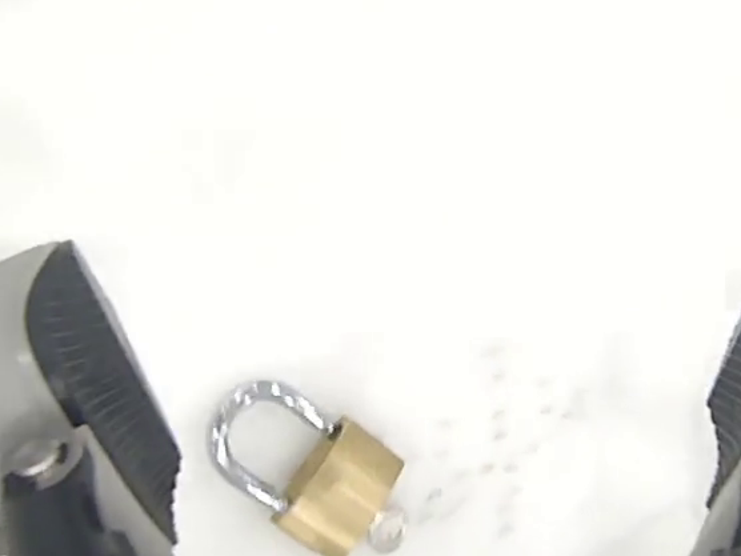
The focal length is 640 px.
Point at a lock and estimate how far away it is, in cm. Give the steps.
Location: (329, 504)
Opposite edges: (275, 521), (348, 420)
Apparent size = √((348 − 275)² + (521 − 420)²) = 125 px
True size ≈ 4.4 cm
Distance from the camera = focal length × true size ÷ apparent size = 640 × 4.4 ÷ 125 = 22.5 cm
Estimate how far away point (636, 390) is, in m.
0.360
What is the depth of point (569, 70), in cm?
32.2
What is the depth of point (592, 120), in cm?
33.3
